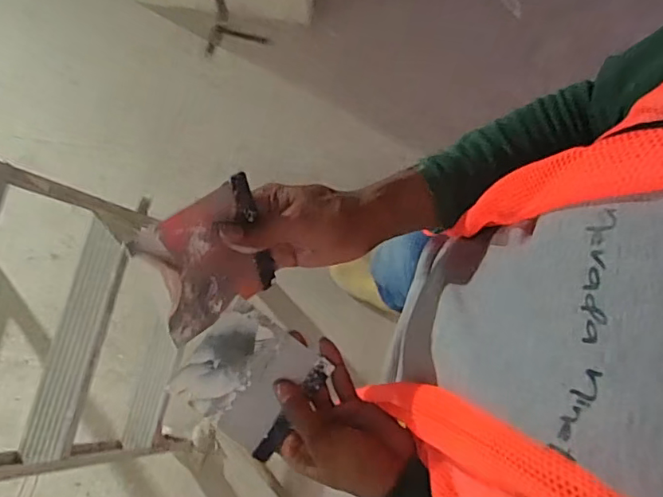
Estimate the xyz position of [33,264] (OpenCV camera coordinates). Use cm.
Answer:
(-82.4, 4.5, 148.4)

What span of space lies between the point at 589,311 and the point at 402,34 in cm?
154.5

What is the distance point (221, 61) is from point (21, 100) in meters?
0.60

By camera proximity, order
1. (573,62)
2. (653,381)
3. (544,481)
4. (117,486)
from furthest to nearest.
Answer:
(573,62)
(117,486)
(544,481)
(653,381)

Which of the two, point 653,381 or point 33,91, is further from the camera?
point 33,91

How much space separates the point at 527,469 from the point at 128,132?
1546 millimetres

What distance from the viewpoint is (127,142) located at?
1.57 metres

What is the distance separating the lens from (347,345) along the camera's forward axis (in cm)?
150.0

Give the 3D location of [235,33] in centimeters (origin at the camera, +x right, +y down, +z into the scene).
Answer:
(-29.3, -65.6, 163.7)

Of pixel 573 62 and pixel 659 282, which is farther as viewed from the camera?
pixel 573 62

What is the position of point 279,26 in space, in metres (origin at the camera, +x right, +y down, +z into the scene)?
(-0.158, -0.671, 1.621)

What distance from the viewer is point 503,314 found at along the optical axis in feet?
1.14

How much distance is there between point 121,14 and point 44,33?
240mm

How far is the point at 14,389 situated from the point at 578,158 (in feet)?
5.15

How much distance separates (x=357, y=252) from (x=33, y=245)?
131.2 centimetres

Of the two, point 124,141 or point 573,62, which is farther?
point 573,62

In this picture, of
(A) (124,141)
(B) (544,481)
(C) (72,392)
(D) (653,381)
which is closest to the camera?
(D) (653,381)

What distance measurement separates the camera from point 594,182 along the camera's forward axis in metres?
0.28

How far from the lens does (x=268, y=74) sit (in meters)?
1.62

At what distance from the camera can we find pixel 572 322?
28.0 cm

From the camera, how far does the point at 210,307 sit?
45.1 centimetres

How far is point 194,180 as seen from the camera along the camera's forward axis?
5.225 feet

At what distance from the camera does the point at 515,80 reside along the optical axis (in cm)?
176.1
